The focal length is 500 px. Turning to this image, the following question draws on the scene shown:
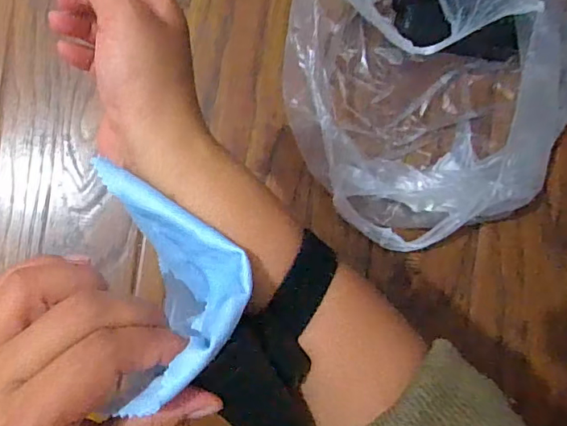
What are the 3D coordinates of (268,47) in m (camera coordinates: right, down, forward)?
(-0.024, -0.201, 0.614)

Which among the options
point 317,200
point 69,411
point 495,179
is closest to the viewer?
point 69,411

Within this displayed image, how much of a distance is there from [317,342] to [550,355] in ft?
1.63

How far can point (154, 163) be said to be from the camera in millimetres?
233

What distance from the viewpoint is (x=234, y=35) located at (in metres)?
0.61

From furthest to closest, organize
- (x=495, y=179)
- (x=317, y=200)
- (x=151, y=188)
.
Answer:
(x=317, y=200) > (x=495, y=179) > (x=151, y=188)

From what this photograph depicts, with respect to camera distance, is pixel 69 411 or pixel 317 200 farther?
pixel 317 200

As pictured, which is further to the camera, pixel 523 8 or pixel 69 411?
pixel 523 8

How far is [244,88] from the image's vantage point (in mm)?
606

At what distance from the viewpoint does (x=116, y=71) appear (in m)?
0.23

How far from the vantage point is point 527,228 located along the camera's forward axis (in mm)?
629

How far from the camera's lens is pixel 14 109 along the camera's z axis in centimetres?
57.7

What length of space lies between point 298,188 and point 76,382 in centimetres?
45.9

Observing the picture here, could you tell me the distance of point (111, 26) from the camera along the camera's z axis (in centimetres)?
23.0

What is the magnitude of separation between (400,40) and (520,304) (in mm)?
336

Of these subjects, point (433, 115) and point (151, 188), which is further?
point (433, 115)

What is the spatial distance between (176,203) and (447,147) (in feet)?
1.52

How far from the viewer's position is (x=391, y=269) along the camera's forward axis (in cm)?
61.4

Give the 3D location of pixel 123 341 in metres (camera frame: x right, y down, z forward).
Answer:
(-0.061, 0.048, 0.178)

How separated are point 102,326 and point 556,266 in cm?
59.3

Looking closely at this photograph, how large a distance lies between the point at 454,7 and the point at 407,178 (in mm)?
175

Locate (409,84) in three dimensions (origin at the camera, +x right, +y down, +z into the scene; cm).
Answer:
(14.2, -15.2, 62.8)

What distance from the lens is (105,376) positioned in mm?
171
